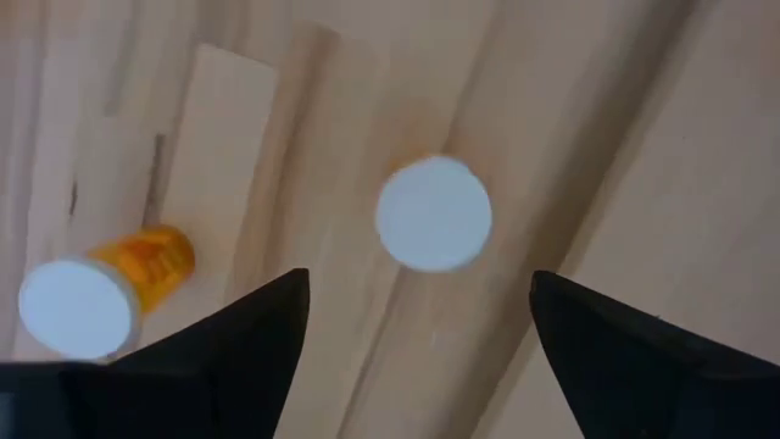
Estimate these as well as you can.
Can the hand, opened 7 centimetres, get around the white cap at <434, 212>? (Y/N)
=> Y
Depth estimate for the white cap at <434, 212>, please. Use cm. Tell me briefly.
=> Along the camera's viewing axis, the white cap at <434, 212> is 15.5 centimetres out.
